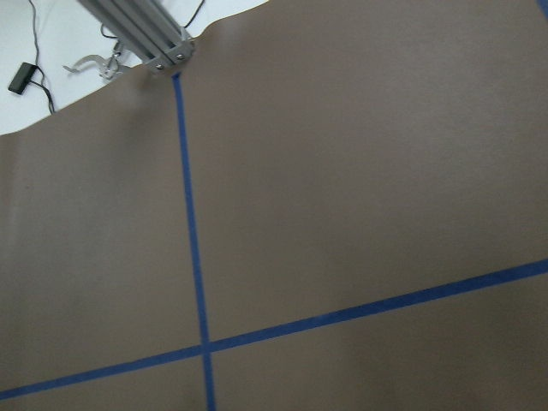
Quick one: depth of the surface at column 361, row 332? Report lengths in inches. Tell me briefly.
That's 13.8 in.

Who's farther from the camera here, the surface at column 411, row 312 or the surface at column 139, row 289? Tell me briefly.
Farther: the surface at column 139, row 289

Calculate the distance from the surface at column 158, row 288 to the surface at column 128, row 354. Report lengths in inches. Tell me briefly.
3.1 in

